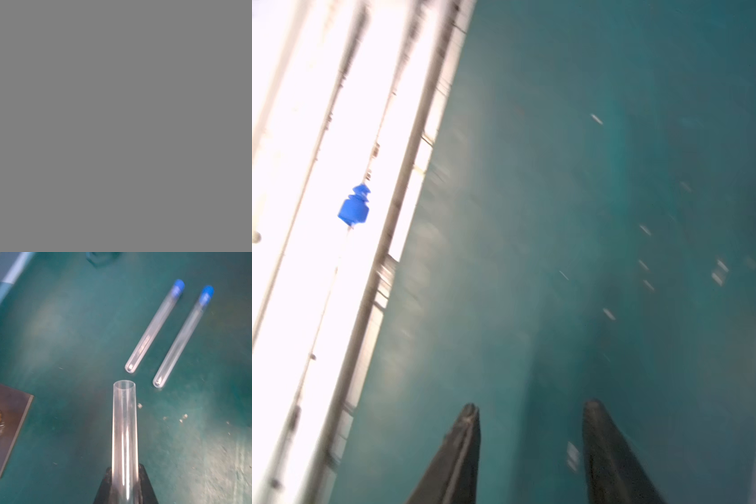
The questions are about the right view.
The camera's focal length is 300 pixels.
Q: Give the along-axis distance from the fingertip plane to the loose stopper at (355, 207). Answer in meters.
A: 0.100 m from the fingertips.
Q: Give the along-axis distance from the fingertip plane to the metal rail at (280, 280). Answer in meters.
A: 0.075 m from the fingertips.
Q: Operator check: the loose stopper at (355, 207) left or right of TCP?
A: I'd say left.
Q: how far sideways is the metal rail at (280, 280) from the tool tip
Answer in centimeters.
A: Roughly 13.3 cm left.
